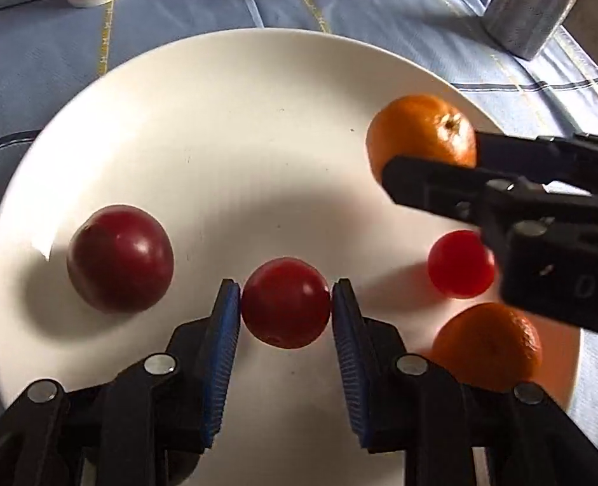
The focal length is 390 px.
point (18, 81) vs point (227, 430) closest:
point (227, 430)
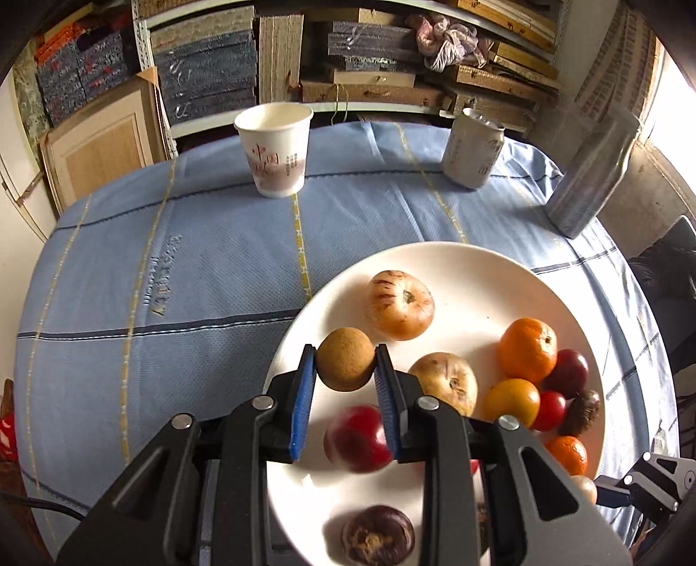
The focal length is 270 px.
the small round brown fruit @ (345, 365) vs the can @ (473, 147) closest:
the small round brown fruit
